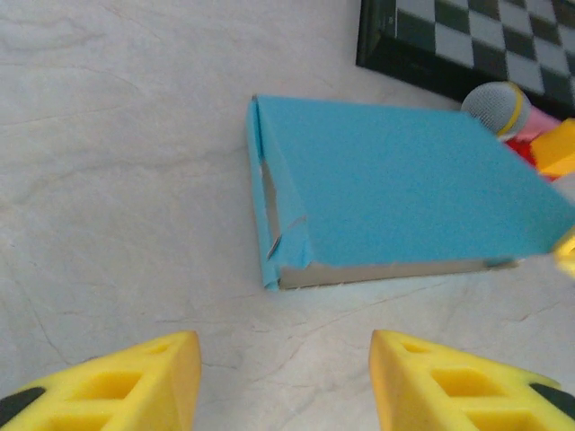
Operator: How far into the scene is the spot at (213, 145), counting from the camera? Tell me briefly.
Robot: 26.2 centimetres or so.
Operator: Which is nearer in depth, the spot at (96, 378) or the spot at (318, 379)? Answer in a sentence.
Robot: I'd say the spot at (96, 378).
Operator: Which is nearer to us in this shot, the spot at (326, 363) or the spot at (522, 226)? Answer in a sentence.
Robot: I'd say the spot at (522, 226).
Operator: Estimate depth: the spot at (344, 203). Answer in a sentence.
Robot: I'd estimate 17.2 centimetres.
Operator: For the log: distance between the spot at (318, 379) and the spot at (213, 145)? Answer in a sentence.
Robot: My estimate is 17.7 centimetres.
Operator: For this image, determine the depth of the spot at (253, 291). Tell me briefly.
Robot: Approximately 23.0 centimetres.
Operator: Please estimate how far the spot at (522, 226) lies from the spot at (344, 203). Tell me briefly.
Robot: 9.9 centimetres
